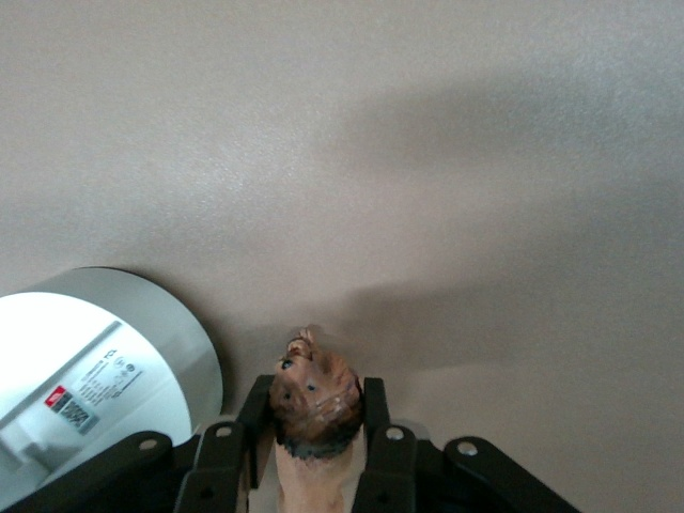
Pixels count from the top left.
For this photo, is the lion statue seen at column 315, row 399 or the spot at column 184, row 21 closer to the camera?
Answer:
The lion statue seen at column 315, row 399.
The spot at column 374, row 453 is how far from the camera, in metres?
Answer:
About 0.109 metres.
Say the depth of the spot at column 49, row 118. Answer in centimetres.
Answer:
About 18.4 centimetres.
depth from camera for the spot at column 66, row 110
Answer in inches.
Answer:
About 7.2 inches.
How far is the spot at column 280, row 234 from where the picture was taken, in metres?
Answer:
About 0.189 metres.
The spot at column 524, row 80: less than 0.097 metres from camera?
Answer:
No.
